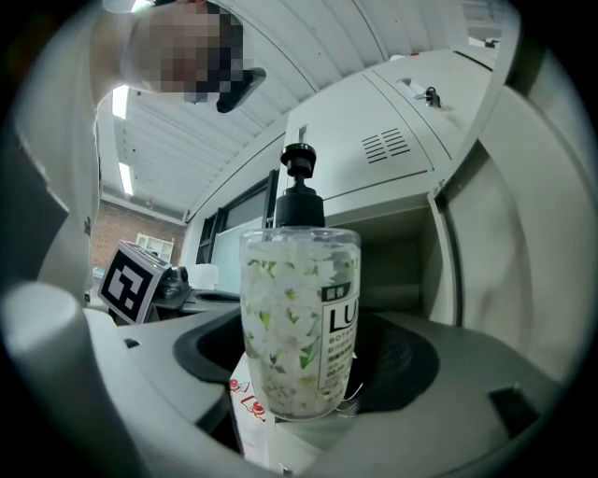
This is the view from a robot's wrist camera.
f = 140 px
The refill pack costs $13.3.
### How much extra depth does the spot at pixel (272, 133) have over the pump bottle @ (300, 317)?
Close to 126.3 centimeters.

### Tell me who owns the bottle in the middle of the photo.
The photo doesn't show who owns the bottle, so I can't tell.

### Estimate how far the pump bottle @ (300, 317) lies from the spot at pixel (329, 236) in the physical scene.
Looks like 4.2 centimeters.

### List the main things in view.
Pump bottle, metal cabinets, black-and-white marker, person, ceiling lights, gripper

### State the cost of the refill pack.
The refill pack costs $13.3.

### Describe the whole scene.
A clear bottle with a black pump and a floral design stands in the center, seen through a round wide-angle lens with the gripper along the bottom. Pale metal cabinets, one with vent slots, are behind it and to the right. On the left are a person with a blurred-out face and a black-and-white square marker, under a white ribbed ceiling with bright lights.

